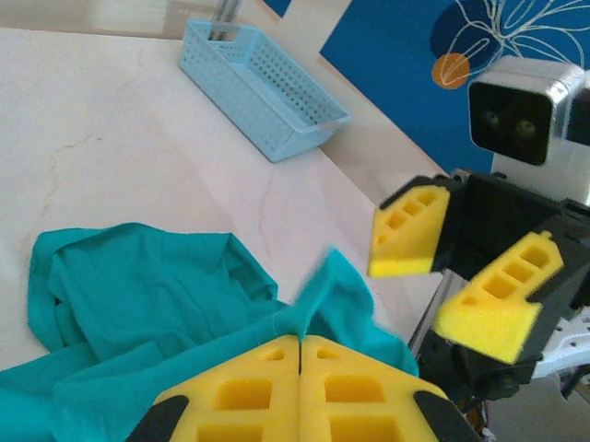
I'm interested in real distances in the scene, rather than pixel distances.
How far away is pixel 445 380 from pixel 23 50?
2.325 feet

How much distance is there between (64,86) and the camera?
19.26 inches

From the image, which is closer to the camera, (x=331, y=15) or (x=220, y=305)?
(x=220, y=305)

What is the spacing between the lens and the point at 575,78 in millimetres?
149

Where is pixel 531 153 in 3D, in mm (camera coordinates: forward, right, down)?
(177, 116, -33)

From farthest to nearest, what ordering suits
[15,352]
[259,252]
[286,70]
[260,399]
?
1. [286,70]
2. [259,252]
3. [15,352]
4. [260,399]

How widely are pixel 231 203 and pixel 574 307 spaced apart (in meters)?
0.41

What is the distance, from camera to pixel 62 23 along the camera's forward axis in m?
0.57

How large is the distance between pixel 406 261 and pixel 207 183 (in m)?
0.37

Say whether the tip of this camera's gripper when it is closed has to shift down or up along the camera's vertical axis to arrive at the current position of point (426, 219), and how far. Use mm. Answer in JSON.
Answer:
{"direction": "up", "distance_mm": 35}

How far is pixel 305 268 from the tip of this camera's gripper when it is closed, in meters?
0.42

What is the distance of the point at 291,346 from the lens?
8.4cm

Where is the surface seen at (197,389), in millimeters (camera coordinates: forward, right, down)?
(66, -18, 31)

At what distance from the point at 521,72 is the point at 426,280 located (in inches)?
21.33

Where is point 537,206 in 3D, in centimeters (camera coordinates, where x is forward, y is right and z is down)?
(18.1, 12.2, -0.7)

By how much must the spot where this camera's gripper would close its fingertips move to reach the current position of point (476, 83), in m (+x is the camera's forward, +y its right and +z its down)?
(0.081, 0.086, -0.101)

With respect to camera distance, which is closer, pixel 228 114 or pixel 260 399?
pixel 260 399

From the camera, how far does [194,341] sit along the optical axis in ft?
1.08

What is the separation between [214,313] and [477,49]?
1.930 feet

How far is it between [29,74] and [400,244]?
531 mm

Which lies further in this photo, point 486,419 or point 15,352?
point 486,419

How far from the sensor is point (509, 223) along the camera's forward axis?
0.20 meters

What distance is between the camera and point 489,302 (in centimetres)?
14.8

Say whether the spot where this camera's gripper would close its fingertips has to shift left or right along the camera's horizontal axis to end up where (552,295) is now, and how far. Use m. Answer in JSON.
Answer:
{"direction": "right", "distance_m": 0.101}

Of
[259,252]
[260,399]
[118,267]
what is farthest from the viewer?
[259,252]

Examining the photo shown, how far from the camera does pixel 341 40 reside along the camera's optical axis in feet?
2.33

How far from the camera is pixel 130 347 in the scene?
29.4cm
